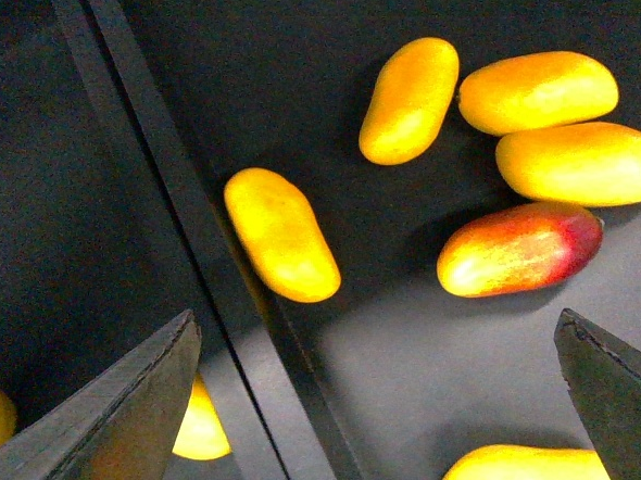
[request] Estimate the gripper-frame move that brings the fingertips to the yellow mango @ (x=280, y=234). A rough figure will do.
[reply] Left by 5 cm, down by 10 cm and forward by 20 cm
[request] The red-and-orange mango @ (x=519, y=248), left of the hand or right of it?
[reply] Right
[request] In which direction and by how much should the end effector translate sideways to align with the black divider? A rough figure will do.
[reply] Left by 14 cm
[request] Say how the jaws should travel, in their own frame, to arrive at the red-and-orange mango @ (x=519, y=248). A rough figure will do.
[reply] Right by 12 cm, down by 9 cm and forward by 17 cm
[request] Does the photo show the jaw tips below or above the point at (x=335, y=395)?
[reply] Above
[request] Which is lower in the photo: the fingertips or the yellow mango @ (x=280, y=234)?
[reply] The fingertips
